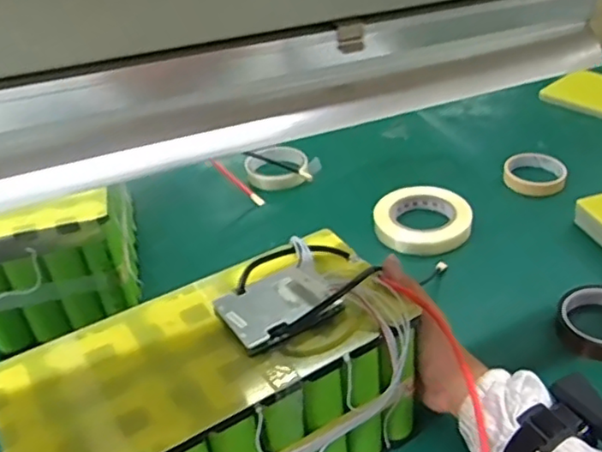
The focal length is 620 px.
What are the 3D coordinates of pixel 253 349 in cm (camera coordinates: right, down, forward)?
(-3.1, 8.5, 43.9)

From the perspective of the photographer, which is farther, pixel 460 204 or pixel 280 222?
pixel 280 222

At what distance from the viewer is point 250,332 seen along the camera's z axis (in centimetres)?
44.3

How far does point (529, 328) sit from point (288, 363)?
322mm

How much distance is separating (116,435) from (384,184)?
56.3 cm

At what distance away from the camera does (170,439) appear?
39.1 centimetres

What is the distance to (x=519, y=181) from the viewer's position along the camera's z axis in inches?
32.25

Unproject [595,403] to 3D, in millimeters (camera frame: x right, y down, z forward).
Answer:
(228, 138, 453)

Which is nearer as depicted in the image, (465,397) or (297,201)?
(465,397)

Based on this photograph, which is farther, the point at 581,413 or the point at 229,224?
the point at 229,224

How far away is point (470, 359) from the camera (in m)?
0.489

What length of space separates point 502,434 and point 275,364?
0.179 meters

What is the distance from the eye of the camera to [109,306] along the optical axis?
2.175 ft

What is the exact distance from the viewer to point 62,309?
2.158ft

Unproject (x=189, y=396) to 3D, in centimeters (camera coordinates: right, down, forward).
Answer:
(-7.1, 11.1, 41.9)

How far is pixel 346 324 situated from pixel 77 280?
0.308 metres

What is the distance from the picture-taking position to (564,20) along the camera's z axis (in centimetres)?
25.4

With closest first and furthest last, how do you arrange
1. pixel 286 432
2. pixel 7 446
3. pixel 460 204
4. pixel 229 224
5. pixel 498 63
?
pixel 498 63, pixel 7 446, pixel 286 432, pixel 460 204, pixel 229 224

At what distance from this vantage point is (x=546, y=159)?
85.3cm

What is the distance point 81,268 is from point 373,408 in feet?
1.075

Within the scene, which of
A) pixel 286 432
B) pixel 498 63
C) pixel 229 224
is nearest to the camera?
pixel 498 63

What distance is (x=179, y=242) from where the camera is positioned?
871mm

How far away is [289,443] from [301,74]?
0.297 meters
